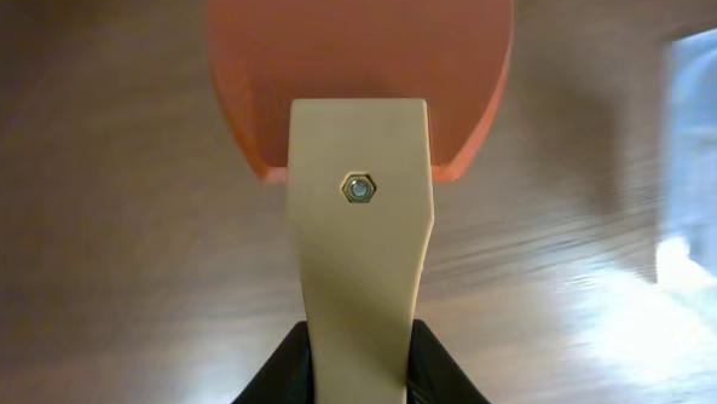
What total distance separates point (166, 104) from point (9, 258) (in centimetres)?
14.9

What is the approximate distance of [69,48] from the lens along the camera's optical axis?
0.222 metres

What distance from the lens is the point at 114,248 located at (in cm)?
25.3

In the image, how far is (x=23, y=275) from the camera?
25.8cm

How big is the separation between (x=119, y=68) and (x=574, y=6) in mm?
262

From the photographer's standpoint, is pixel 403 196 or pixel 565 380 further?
pixel 565 380

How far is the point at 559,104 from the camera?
0.232 meters

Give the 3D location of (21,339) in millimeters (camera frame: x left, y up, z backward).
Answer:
(231, -94, -270)

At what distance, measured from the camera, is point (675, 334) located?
0.273m

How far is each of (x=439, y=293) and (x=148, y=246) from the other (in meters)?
0.193

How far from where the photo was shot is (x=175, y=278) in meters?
0.259

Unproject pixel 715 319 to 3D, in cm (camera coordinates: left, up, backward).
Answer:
(-25.1, -8.3, -27.0)

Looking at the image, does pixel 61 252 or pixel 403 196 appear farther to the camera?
pixel 61 252

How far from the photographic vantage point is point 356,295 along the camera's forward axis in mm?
75

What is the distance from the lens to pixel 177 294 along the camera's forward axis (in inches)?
10.30

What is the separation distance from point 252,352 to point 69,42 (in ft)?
0.723

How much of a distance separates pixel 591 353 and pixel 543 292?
0.212ft

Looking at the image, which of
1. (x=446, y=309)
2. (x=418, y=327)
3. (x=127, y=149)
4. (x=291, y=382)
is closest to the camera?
(x=291, y=382)

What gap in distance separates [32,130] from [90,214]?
5.8cm

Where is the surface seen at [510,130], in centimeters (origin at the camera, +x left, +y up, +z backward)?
(-9.2, 4.3, -23.5)

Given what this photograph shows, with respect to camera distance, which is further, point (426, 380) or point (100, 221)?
point (100, 221)

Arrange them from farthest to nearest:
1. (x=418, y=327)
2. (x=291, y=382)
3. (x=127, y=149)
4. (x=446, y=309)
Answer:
(x=446, y=309), (x=127, y=149), (x=418, y=327), (x=291, y=382)

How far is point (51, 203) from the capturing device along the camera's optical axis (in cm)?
24.5
